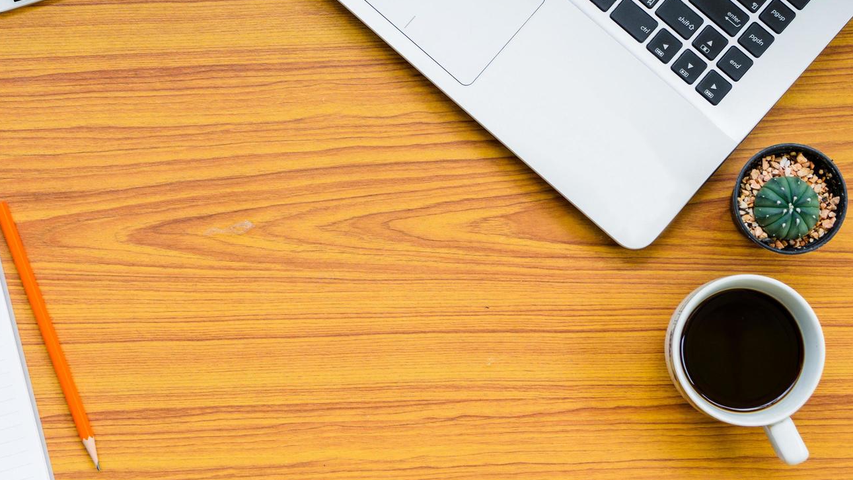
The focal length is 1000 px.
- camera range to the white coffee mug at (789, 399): 57 cm.
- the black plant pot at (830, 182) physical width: 7 cm.
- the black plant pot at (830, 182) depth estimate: 59 cm.
